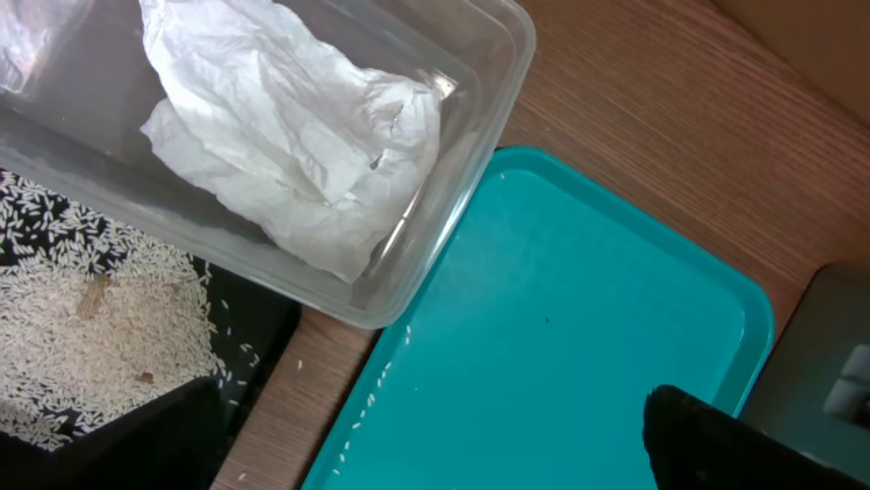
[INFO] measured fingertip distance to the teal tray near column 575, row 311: 283 mm.
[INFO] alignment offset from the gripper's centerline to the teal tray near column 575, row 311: Right: 112 mm / down: 130 mm.
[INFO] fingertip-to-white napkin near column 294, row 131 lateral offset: Left: 80 mm.
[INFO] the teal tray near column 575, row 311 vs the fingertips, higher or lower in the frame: Higher.
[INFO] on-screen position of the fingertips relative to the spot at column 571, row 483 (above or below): Above.
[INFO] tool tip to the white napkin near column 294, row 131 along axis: 182 mm.
